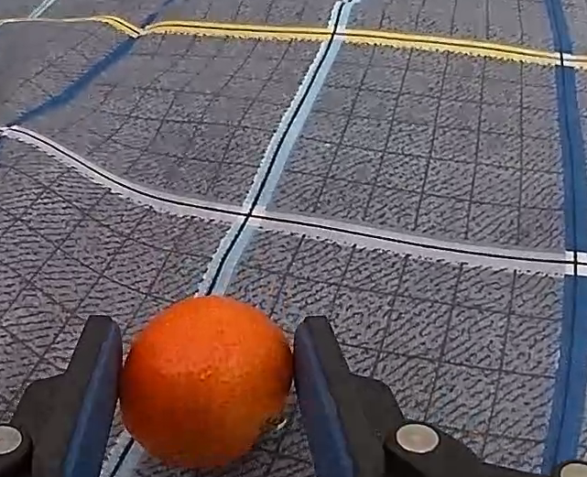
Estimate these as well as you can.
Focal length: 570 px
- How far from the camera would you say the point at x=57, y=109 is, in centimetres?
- Approx. 23.2cm.
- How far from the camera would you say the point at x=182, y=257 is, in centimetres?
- Approx. 17.4cm.
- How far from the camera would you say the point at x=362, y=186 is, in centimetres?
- Approx. 18.4cm.
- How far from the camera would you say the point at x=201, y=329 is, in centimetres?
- Approx. 10.6cm.
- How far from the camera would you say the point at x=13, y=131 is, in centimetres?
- Approx. 19.4cm.
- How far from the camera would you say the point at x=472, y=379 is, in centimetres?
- Approx. 13.7cm.
